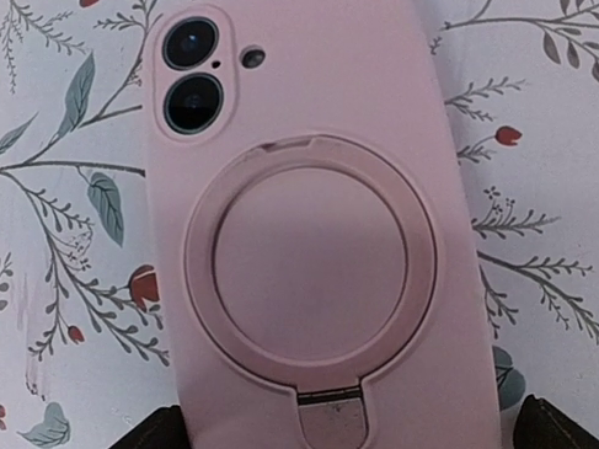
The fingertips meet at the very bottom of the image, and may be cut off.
Given the gripper's current pointing direction, how far ahead of the fingertips is the phone @ (320, 278)? In inches, please. Just the number.

0.5

For the tool to point directly at the phone @ (320, 278), does it move up or down in the camera picture?

up

